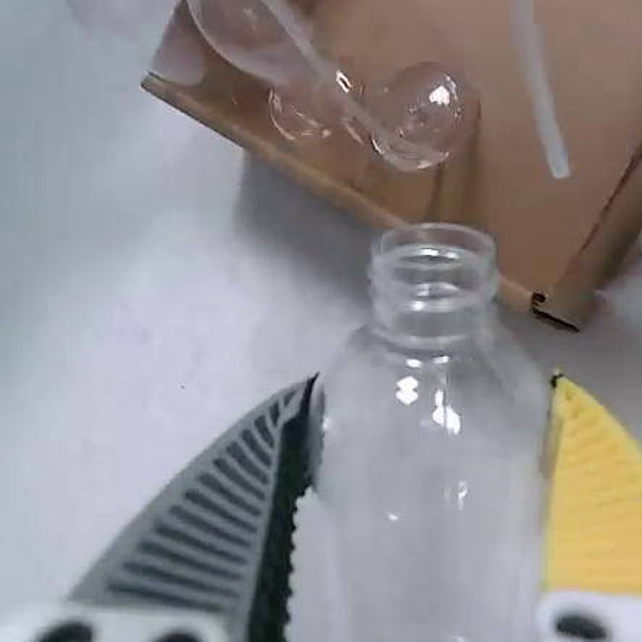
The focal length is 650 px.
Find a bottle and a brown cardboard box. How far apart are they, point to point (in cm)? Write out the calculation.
Bottle: pixel (431, 402), depth ≈ 13.3 cm
Brown cardboard box: pixel (631, 22), depth ≈ 20.5 cm
Offset in the image plane ≈ 12.6 cm
Depth offset = 20.5 - 13.3 = 7.2 cm
Straight-line distance = √(offset in the image plane² + depth offset²) = √(12.6² + 7.2²) = 14.5 cm
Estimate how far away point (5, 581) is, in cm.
30.6
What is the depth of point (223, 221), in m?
0.269
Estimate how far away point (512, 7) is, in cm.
22.5
